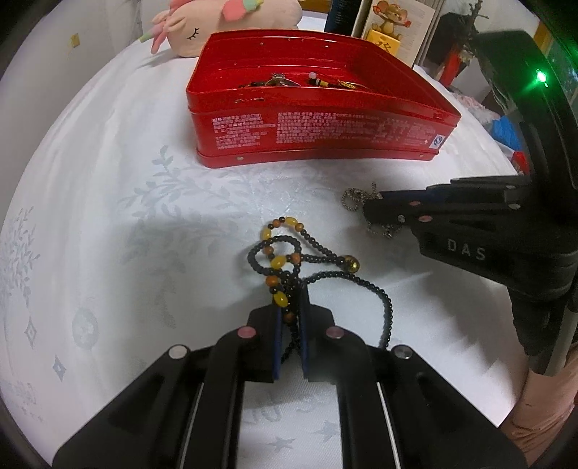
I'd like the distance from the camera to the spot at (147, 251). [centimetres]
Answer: 12.9
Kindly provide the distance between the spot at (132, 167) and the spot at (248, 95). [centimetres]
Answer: 12.9
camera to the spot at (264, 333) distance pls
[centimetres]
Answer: 8.1
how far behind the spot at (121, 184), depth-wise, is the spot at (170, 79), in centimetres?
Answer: 8.7
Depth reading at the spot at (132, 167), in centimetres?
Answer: 15.9
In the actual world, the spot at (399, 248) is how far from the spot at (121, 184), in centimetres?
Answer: 23.6
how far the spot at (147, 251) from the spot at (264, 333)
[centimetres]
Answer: 10.3
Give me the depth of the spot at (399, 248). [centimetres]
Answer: 14.9
